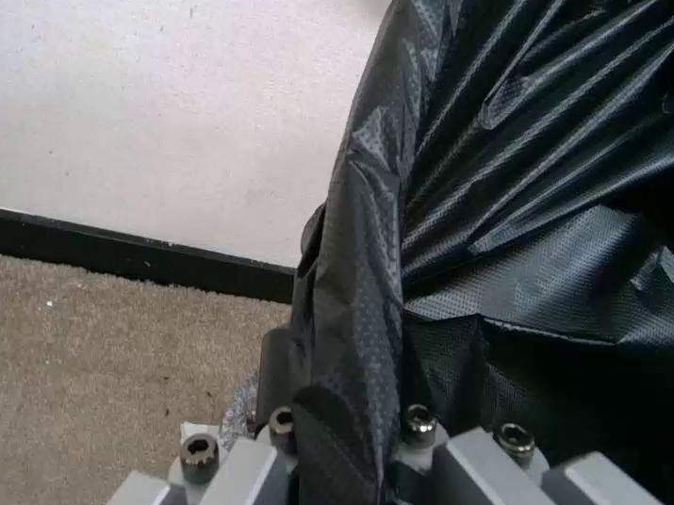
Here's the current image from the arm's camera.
Input: Camera distance of point [4, 366]? Reply in plain English.
Output: Point [4, 366] is at a depth of 46.7 centimetres.
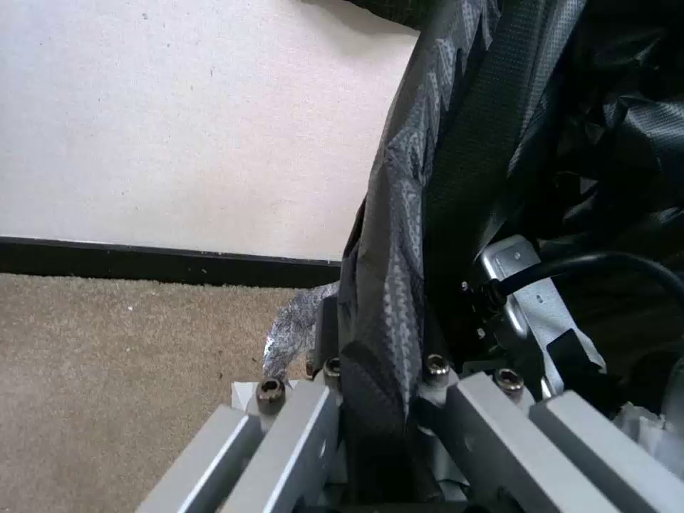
Input: Camera distance of point [185, 309]? Reply in plain English.
Output: Point [185, 309] is at a depth of 58.9 centimetres.
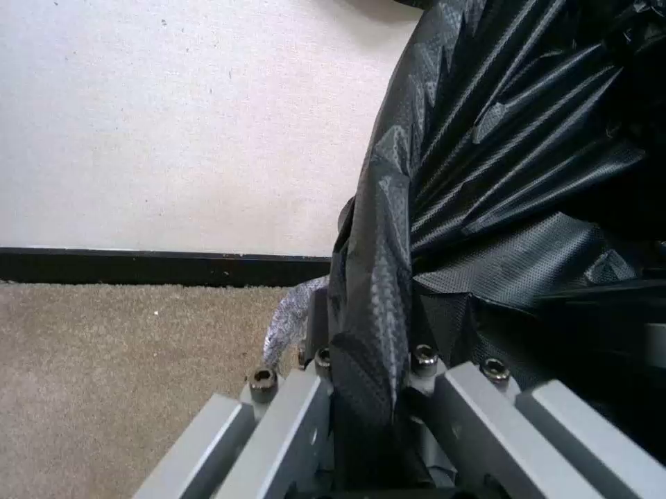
Input: Camera distance of point [386, 42]? Reply in plain English.
Output: Point [386, 42] is at a depth of 45.5 centimetres.
